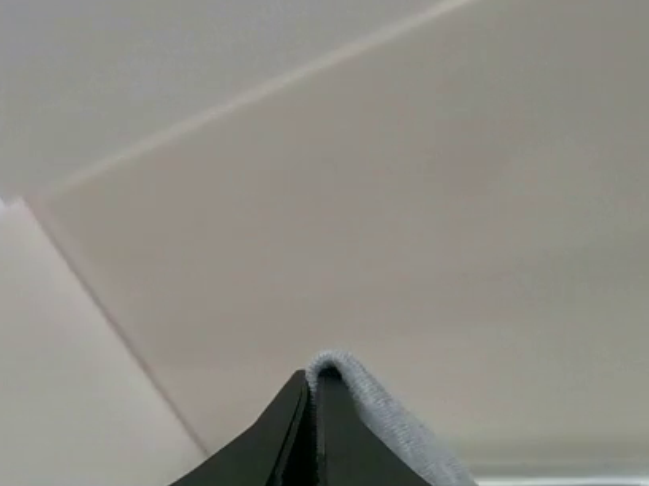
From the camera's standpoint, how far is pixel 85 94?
0.760m

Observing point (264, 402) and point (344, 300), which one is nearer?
point (344, 300)

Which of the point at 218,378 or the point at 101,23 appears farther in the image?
the point at 218,378

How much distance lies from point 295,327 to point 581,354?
35.2 cm

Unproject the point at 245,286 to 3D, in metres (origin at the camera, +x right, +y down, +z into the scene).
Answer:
(-0.102, 0.058, 0.815)

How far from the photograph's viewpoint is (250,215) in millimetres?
746

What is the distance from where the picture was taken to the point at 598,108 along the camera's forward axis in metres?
0.524

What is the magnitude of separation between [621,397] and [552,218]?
0.763 feet

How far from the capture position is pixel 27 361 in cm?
88.5

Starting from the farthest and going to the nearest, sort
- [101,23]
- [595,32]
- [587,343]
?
[101,23]
[587,343]
[595,32]

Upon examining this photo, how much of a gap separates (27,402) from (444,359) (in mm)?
585

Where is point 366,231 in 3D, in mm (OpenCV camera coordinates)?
(46, -12, 687)

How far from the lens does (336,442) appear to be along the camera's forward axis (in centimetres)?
9.5

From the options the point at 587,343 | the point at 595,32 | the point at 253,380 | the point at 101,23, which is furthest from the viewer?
the point at 253,380

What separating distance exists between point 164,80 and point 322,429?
65.7cm

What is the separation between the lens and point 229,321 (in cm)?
86.6

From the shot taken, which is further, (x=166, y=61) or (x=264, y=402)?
(x=264, y=402)

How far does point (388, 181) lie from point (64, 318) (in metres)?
0.581

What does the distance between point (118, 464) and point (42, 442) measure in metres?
0.137

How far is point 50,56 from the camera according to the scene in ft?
2.462

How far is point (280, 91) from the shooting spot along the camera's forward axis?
25.44 inches

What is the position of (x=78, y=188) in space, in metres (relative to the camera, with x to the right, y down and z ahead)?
(-0.329, -0.072, 0.852)

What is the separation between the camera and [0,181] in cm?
91.6
